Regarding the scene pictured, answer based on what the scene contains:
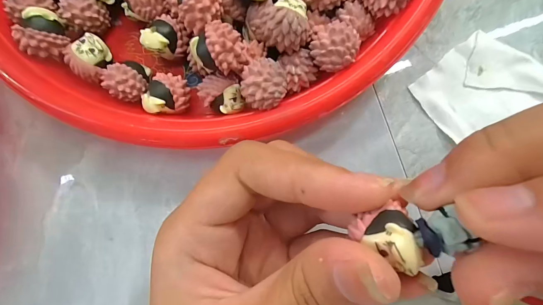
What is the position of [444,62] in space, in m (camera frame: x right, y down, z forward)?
(0.086, -0.045, 0.141)

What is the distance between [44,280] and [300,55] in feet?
0.55

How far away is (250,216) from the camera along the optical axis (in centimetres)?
10.6

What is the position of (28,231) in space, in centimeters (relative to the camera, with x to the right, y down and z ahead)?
(-12.2, 3.9, 14.3)

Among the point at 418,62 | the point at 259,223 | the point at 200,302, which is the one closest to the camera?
the point at 200,302

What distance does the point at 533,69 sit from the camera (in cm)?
13.6

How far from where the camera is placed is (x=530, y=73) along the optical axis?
0.14m

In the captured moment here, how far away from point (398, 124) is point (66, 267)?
18.3 centimetres

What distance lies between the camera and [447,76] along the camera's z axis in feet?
0.46

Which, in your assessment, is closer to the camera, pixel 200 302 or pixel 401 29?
pixel 200 302

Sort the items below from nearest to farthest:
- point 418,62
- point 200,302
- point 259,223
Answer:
point 200,302 < point 259,223 < point 418,62

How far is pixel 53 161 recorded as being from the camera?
0.14 m

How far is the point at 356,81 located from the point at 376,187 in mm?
59

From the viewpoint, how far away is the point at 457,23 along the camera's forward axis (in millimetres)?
143

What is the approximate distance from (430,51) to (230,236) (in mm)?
131

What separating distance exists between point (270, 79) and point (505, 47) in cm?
11.8

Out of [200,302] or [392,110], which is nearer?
[200,302]

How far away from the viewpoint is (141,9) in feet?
0.42

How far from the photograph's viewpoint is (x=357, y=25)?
12.2cm

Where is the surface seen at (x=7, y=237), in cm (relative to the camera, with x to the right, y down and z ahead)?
(-13.3, 4.3, 14.3)

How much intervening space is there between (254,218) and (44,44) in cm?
11.9

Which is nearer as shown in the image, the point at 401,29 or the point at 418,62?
the point at 401,29

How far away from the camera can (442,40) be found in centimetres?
14.3
